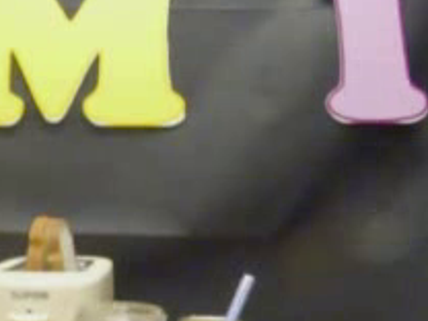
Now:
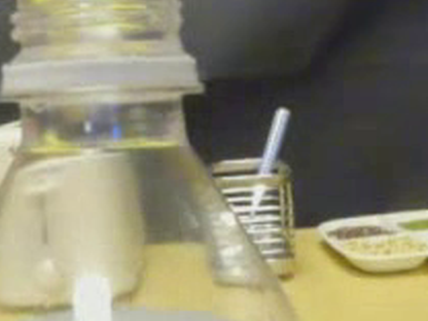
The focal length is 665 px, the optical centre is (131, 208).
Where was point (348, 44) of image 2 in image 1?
[315, 210]
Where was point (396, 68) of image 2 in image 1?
[355, 235]
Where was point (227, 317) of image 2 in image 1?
out of view
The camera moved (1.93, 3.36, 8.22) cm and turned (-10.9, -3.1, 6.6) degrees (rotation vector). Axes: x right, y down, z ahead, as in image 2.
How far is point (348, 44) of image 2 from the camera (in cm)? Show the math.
Match in image 1: (315, 210)
Lens distortion: too large to triangulate
Depth by eye: about 69.1 cm
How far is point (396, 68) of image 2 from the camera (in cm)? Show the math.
Match in image 1: (355, 235)
Lens distortion: too large to triangulate
Depth by eye: about 69.1 cm
